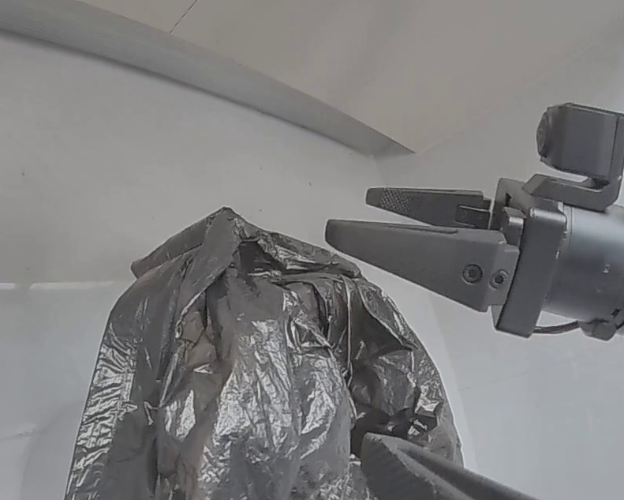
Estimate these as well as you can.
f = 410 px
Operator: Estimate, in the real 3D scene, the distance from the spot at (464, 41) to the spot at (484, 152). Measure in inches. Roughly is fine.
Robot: 14in
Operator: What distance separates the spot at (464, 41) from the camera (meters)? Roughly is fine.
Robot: 0.67m
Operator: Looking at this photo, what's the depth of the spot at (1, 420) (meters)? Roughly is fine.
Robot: 0.23m
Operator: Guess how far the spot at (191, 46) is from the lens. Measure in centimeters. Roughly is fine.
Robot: 51cm
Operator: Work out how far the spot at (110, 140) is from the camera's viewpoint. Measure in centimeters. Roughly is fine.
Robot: 43cm
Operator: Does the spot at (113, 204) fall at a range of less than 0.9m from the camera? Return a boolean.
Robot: True
